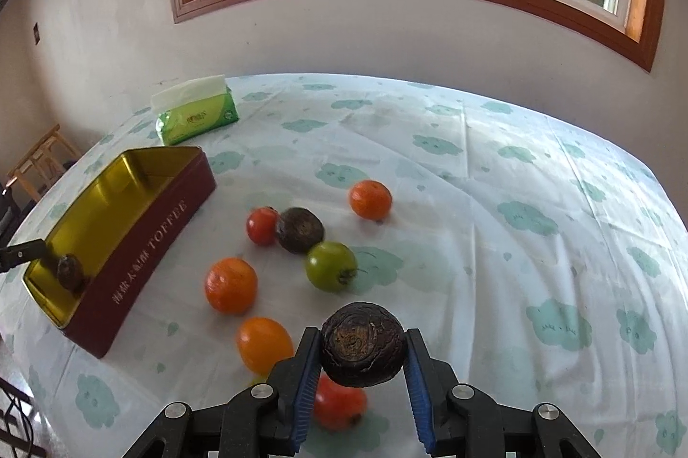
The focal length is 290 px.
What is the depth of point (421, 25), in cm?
56.6
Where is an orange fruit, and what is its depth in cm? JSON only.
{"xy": [231, 280], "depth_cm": 18.6}
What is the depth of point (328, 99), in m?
0.448
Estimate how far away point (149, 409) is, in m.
0.150
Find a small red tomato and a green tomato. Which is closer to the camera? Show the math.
Small red tomato: pixel (260, 224), depth ≈ 22.9 cm
Green tomato: pixel (331, 262), depth ≈ 19.5 cm
Comparison: 19.5 < 22.9
Answer: green tomato
